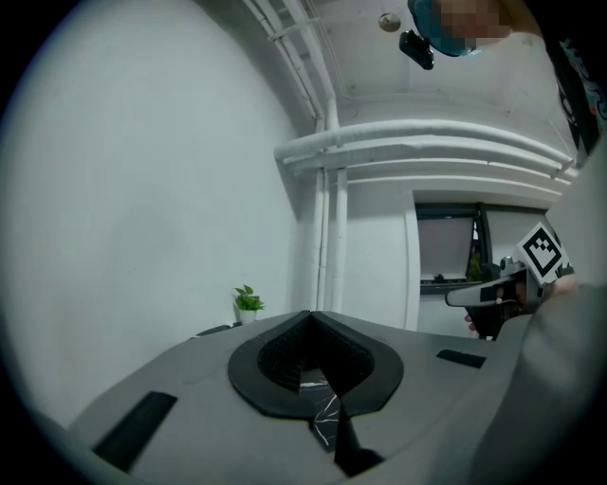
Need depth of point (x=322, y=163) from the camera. 113.5 cm
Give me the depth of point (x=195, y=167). 53.3 cm
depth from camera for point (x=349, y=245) 122.4 cm
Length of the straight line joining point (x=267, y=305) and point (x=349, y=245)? 83.4 cm
